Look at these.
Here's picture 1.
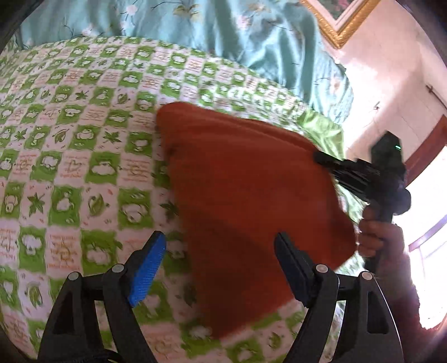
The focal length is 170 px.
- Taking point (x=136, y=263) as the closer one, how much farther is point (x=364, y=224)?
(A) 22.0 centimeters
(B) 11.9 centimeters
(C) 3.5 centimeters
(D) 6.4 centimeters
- B
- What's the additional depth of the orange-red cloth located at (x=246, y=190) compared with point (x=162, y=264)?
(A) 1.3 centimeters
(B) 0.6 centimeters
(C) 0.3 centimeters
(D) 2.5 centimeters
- D
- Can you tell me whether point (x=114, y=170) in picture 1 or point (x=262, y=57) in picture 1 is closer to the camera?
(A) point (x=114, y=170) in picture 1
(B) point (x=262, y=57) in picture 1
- A
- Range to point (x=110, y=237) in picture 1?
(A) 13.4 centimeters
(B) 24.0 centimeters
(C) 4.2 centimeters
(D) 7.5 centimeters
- A
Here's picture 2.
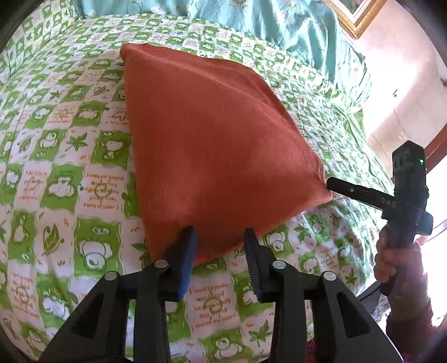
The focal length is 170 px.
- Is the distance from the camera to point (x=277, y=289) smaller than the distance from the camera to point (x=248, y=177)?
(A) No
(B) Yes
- B
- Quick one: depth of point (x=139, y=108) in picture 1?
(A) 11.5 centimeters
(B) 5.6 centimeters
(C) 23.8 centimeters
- C
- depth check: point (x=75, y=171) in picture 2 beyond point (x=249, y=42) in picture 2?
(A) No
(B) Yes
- A
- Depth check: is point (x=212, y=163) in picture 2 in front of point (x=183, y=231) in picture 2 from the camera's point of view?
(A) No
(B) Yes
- A
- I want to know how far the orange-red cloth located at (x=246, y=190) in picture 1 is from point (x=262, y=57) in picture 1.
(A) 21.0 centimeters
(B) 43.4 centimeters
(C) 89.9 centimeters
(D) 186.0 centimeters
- B
